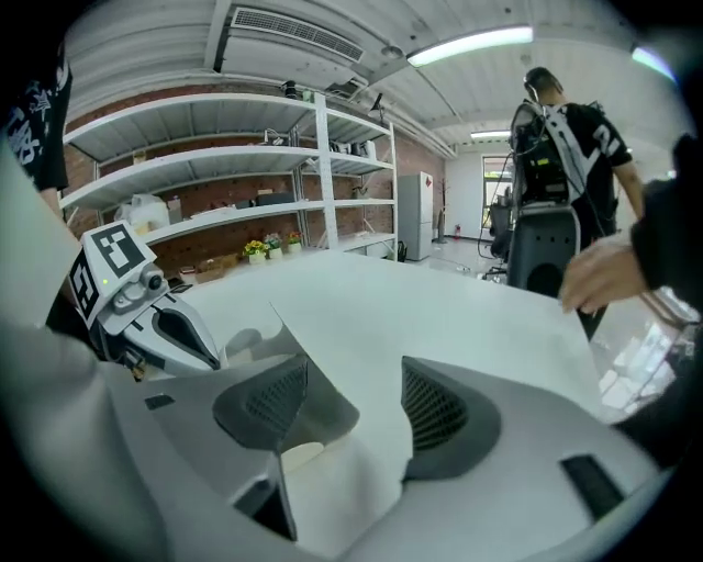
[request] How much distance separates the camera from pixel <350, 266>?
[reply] 47.8 centimeters, roughly.
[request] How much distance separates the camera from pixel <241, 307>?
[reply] 30.1 centimeters, roughly.
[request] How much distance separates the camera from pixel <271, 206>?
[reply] 103.0 centimeters, roughly.
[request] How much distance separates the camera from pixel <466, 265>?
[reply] 254.8 centimeters, roughly.
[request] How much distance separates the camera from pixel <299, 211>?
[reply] 174.8 centimeters, roughly.
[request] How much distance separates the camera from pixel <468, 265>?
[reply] 253.7 centimeters, roughly.
